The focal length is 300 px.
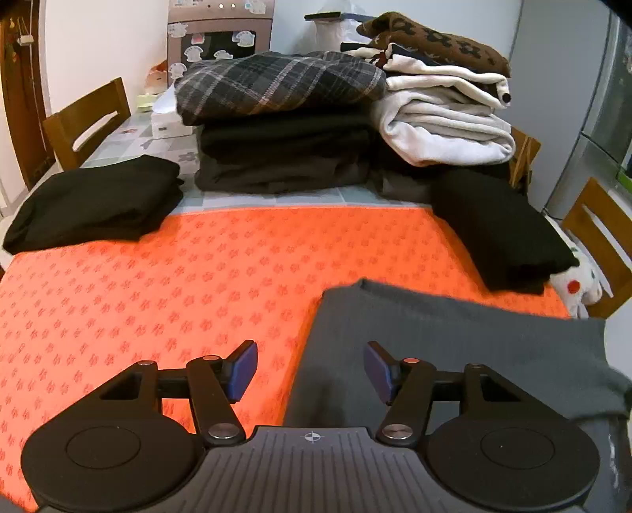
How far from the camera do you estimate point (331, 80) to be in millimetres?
291

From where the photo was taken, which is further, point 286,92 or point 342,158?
point 342,158

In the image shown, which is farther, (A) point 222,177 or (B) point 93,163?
(B) point 93,163

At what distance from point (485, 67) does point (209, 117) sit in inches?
16.01

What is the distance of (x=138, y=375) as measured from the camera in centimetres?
8.1

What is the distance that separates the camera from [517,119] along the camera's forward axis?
921mm

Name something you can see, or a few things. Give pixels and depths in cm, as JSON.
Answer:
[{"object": "orange paw-print cloth", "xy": [158, 283], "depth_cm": 26.6}, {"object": "dark grey garment", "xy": [454, 339], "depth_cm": 23.9}]

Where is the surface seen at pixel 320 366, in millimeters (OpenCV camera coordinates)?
(6, 66, 208)

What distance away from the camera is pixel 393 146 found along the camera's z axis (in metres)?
0.37

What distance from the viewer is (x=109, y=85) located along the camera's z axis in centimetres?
57.1

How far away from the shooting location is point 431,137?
361mm

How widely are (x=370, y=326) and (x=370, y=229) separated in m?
0.17

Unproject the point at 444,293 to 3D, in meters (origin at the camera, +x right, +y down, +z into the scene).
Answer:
(0.147, 0.020, 0.308)

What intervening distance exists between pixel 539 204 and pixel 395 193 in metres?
0.97

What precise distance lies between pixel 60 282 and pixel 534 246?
565 millimetres

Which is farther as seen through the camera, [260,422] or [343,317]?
[343,317]

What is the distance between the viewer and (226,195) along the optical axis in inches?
15.13

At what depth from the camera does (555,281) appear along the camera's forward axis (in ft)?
1.25
